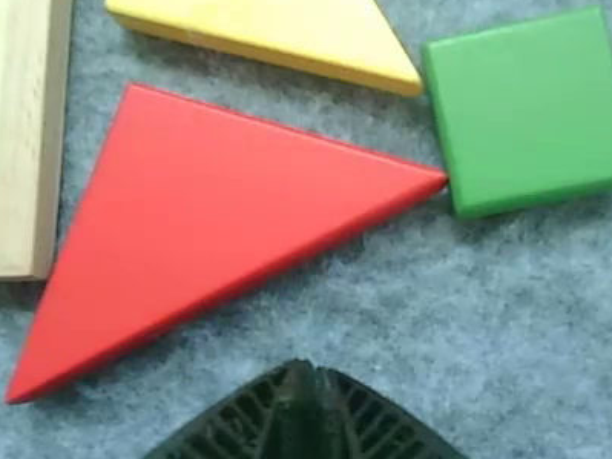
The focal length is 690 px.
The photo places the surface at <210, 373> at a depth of 0.136 meters.
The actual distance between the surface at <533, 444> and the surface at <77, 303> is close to 0.089 meters.
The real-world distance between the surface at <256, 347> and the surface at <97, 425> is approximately 0.035 meters.
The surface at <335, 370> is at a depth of 0.126 meters.
